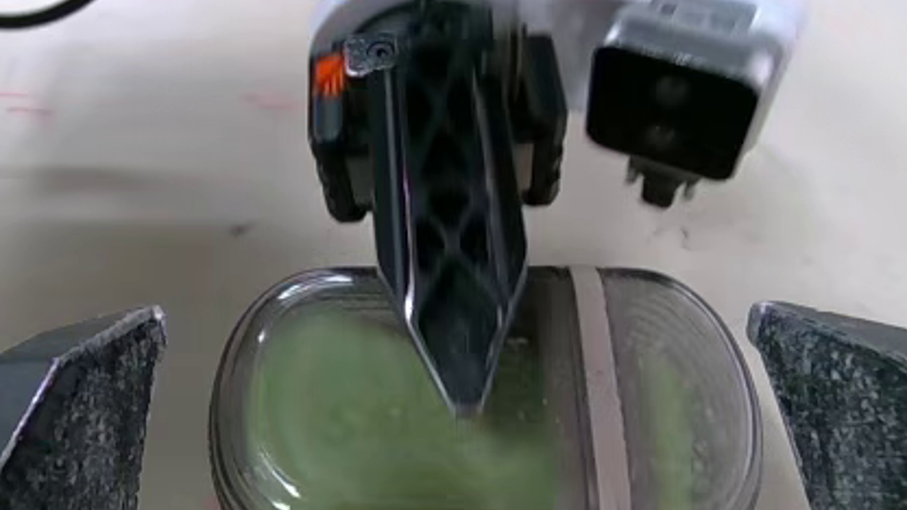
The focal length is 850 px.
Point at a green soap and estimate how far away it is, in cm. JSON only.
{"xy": [356, 434], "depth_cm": 16.8}
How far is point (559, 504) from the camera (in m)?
0.163
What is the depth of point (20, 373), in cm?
7.3
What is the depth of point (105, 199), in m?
0.274
